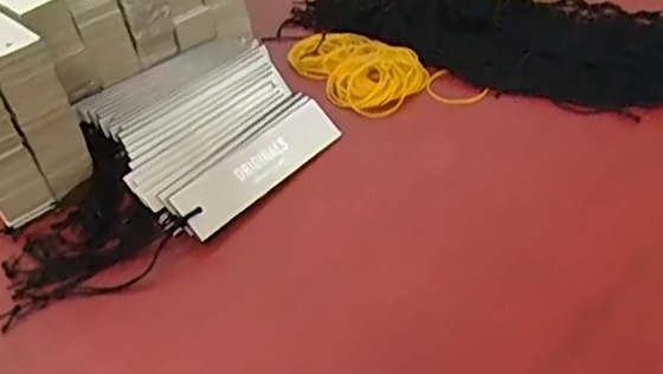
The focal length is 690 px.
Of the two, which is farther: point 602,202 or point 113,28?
point 113,28

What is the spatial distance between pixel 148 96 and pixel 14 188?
112 mm

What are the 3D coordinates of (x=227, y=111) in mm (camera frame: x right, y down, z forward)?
(-72, -52, 476)

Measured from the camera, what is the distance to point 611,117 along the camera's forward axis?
452 mm

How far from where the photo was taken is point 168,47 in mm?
524

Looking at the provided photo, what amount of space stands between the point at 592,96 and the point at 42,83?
1.161 ft

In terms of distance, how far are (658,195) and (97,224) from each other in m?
0.341

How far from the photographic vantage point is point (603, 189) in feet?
1.367

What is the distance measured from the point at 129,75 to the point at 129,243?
0.507 feet

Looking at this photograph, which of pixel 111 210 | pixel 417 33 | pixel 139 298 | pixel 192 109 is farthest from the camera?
pixel 417 33

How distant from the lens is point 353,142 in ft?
1.535

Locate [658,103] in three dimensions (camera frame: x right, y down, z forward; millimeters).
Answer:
(215, -55, 451)

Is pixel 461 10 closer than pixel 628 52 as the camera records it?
No

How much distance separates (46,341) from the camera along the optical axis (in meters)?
0.368

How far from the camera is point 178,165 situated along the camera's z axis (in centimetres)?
43.7

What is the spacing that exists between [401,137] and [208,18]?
183mm

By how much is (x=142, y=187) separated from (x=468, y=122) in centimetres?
21.6

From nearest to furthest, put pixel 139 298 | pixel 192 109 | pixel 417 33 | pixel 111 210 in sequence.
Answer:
pixel 139 298
pixel 111 210
pixel 192 109
pixel 417 33

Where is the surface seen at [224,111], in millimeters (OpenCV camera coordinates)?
(-74, -52, 477)

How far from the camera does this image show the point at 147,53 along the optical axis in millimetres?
511

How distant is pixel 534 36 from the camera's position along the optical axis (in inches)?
19.30

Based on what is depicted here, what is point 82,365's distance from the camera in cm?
35.6

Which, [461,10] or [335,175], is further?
[461,10]
